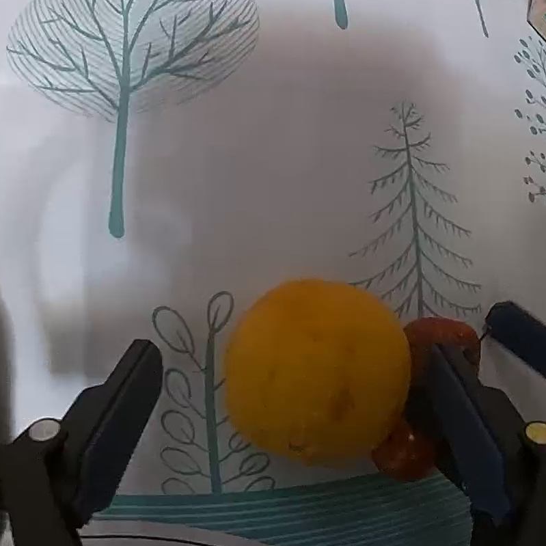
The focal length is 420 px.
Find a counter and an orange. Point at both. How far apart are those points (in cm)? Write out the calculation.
Counter: pixel (221, 130), depth ≈ 14.3 cm
Orange: pixel (316, 373), depth ≈ 9.0 cm
Difference in the image plane ≈ 7.4 cm
Depth difference = 14.3 − 9.0 = 5.3 cm
Straight-line distance = √(difference in the image plane² + depth difference²) = √(7.4² + 5.3²) = 9.1 cm
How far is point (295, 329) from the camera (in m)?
0.096
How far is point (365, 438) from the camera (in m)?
0.094
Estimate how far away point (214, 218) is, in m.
0.138
